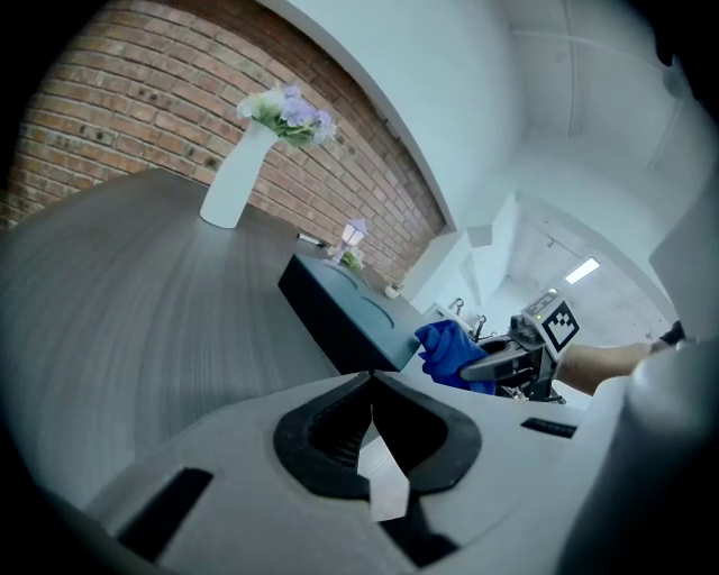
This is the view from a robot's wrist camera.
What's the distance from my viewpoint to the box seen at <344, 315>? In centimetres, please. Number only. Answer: 21
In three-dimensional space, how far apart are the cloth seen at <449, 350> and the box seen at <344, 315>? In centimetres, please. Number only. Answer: 15
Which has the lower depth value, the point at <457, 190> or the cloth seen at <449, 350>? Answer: cloth seen at <449, 350>
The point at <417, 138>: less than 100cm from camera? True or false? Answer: true
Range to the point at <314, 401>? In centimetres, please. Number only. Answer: 7
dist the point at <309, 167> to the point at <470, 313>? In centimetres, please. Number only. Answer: 402
